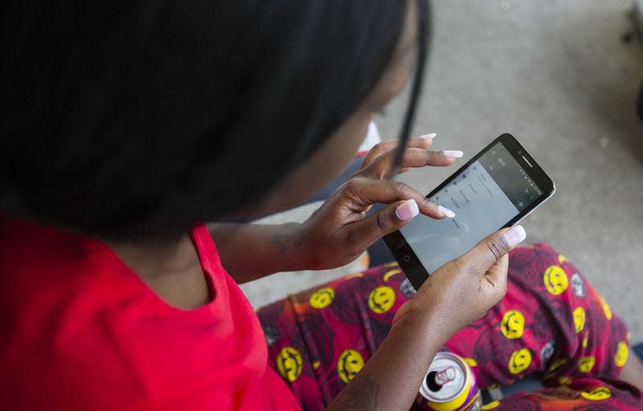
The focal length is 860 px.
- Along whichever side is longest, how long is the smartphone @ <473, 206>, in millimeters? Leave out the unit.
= 138
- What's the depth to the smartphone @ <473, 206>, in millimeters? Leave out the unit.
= 710
